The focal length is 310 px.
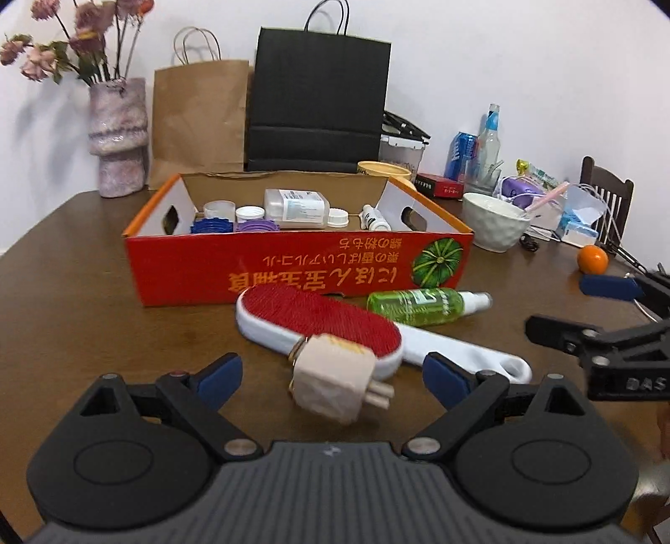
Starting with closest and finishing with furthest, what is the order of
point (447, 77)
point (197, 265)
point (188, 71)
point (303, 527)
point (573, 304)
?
point (303, 527)
point (197, 265)
point (573, 304)
point (188, 71)
point (447, 77)

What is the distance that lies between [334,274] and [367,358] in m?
0.112

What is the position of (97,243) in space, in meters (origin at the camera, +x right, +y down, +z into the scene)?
(-0.327, -0.048, 0.343)

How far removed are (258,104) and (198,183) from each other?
0.208 metres

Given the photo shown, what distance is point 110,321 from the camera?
0.227 meters

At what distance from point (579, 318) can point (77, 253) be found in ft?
2.196

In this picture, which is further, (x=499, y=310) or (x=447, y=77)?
(x=447, y=77)

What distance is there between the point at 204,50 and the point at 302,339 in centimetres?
65.0

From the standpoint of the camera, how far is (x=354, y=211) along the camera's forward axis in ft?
1.619

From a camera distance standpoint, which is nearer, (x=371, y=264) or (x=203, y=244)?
(x=203, y=244)

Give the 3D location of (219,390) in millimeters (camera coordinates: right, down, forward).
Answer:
(-47, 46, 117)

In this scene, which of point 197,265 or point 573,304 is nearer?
point 197,265

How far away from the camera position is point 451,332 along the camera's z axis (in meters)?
0.272

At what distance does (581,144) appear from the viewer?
2.585 feet

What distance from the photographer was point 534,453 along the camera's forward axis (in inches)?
1.91

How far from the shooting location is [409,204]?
0.420 m

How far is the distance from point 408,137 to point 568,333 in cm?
55.5

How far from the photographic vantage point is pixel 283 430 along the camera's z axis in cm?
17.3

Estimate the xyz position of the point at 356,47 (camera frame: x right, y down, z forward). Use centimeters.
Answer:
(4.3, -43.4, 47.1)

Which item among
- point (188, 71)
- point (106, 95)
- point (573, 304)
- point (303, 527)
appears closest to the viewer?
point (303, 527)

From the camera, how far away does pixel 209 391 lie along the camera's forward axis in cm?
10.9

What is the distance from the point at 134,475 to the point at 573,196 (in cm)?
89.8

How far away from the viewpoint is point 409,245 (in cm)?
28.1
